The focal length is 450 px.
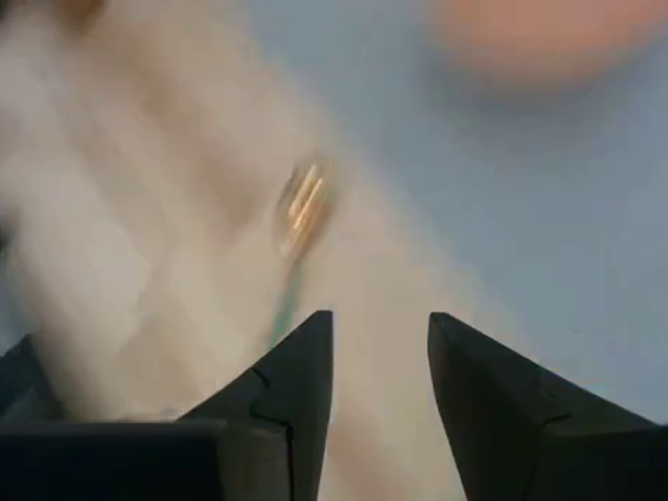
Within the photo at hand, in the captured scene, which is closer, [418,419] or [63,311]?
[418,419]

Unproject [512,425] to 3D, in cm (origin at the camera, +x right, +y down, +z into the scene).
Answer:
(2.6, 2.5, 6.5)

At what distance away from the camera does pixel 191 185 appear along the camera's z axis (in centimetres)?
34.9

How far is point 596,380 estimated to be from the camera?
248mm

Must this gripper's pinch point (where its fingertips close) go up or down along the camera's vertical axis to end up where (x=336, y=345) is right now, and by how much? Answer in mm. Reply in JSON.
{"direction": "down", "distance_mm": 44}

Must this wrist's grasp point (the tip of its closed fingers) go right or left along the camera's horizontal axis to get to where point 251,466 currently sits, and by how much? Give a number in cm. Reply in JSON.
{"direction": "left", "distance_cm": 1.9}

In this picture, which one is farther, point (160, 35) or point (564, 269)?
point (160, 35)

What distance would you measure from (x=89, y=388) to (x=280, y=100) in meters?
0.269

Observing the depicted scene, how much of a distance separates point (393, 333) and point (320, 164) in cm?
12.5

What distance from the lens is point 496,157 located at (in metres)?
0.279

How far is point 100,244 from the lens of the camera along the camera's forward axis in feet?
1.214

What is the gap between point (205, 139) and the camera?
0.350 m

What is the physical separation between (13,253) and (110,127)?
145mm

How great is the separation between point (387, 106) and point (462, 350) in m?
0.252

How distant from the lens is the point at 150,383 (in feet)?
1.109

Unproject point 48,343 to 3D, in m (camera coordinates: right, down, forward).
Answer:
(-0.238, 0.077, 0.374)

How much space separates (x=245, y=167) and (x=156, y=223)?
8.6 cm

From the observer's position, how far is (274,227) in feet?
1.055

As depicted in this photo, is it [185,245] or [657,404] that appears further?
[185,245]

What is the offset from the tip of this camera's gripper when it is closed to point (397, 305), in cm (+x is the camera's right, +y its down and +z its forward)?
(2.9, 1.6, 17.9)

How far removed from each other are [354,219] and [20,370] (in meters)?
0.313

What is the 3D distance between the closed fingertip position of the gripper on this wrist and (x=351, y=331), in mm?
189

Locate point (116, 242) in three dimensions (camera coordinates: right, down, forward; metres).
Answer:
(-0.176, -0.006, 0.365)

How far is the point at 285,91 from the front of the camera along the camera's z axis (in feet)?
1.090

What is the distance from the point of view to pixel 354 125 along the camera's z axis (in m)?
0.312
